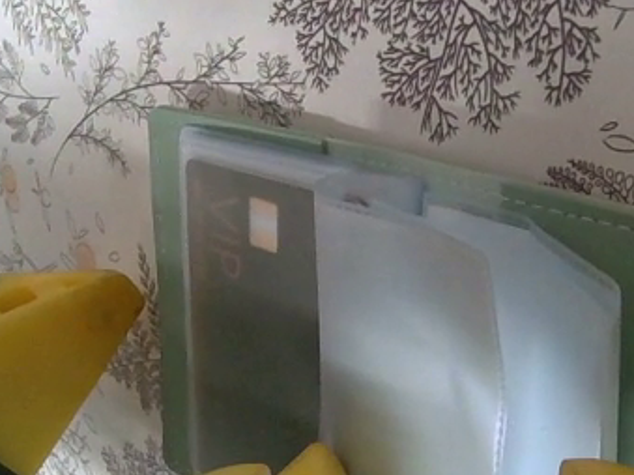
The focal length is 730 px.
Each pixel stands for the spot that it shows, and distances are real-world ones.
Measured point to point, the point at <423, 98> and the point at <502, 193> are 2.4 cm apart.
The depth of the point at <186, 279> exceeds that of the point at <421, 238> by 6.7 cm.
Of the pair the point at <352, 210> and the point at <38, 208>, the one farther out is the point at <38, 208>.
